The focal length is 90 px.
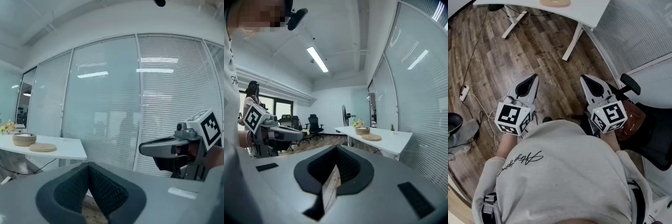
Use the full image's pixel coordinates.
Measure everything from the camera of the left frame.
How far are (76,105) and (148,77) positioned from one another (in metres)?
1.010

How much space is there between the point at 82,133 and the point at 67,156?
2.061 feet

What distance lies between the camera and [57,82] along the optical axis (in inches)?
54.61

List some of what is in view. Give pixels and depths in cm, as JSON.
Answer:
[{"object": "round tan box", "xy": [24, 139], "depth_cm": 46.9}, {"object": "flat tan disc", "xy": [42, 147], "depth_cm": 51.6}, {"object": "white table", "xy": [67, 147], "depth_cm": 70.0}]

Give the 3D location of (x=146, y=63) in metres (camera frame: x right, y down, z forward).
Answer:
(0.450, -0.600, 1.090)

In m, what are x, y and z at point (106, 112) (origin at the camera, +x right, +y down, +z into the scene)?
(-0.069, 0.003, 1.114)

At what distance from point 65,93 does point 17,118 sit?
2.079 m

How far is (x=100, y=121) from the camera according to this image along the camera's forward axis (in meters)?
1.114

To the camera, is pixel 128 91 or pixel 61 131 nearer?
pixel 128 91

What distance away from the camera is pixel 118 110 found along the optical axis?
1.086m

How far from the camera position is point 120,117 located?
1070 millimetres

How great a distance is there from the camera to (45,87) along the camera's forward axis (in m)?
1.454

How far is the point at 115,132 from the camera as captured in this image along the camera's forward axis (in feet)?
3.465

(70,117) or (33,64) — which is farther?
(33,64)

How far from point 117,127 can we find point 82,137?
19.38 inches

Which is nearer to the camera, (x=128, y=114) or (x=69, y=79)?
(x=128, y=114)

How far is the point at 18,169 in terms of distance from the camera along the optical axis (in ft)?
2.892

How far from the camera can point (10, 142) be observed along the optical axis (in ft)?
1.381
